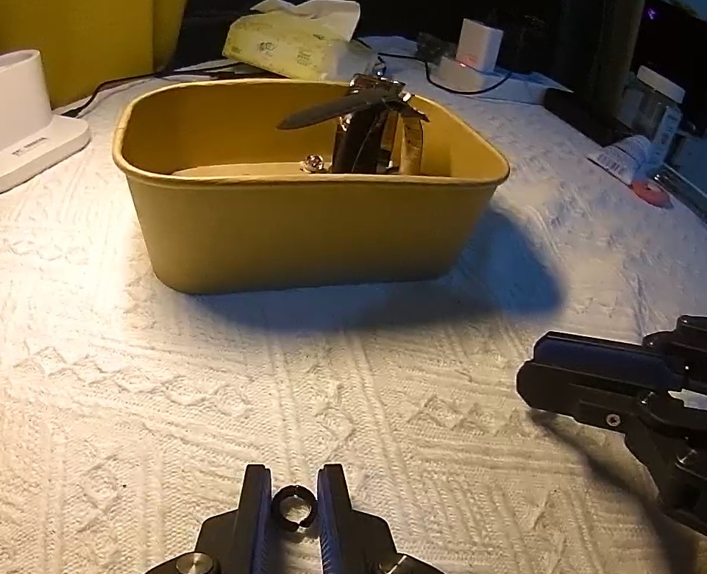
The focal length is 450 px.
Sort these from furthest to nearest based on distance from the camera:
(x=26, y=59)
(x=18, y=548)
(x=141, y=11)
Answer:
(x=141, y=11) → (x=26, y=59) → (x=18, y=548)

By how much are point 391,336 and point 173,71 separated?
387 mm

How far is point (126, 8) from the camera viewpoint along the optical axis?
0.316 meters

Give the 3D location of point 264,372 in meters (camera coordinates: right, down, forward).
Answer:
(-0.031, 0.029, 0.152)

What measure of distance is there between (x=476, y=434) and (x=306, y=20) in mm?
384

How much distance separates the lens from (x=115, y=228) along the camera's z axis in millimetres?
201

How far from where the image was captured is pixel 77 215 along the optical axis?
20.5cm

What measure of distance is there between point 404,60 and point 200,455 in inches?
21.94

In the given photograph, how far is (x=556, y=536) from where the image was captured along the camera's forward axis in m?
0.123

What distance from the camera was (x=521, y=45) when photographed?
0.486 metres

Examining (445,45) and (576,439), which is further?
(445,45)

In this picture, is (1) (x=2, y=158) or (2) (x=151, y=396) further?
(1) (x=2, y=158)

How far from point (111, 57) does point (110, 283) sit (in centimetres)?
29.8

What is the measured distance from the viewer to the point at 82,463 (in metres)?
0.111

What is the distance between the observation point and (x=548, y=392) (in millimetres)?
147

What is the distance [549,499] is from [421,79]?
0.469 metres

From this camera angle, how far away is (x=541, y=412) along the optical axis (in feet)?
0.533

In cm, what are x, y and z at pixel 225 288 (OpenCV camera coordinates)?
(-5.1, 0.0, 17.6)

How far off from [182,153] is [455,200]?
14.9cm

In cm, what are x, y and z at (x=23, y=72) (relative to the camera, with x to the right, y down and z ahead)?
(-21.7, -16.2, 22.7)

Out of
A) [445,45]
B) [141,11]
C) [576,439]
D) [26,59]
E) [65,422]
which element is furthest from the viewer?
[445,45]

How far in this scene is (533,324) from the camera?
0.200 meters

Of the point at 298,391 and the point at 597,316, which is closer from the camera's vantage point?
the point at 298,391
